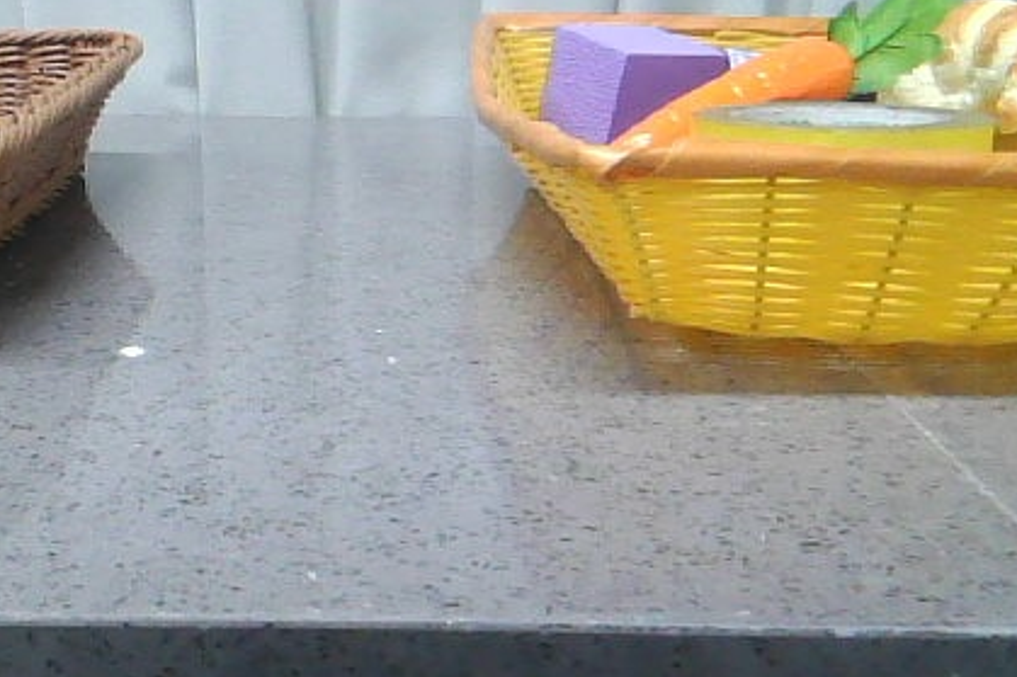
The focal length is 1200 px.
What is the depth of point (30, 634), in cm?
25.3
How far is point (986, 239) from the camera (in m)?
0.339
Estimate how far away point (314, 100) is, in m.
0.845
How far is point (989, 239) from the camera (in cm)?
33.9
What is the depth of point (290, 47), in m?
0.818
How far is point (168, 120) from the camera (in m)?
0.843
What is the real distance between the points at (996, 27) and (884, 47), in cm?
6.4
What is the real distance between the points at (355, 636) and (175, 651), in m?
0.038
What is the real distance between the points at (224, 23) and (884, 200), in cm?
57.4
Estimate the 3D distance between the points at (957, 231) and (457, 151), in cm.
55.3
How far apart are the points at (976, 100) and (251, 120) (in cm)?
45.9
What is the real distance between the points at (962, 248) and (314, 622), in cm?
22.4
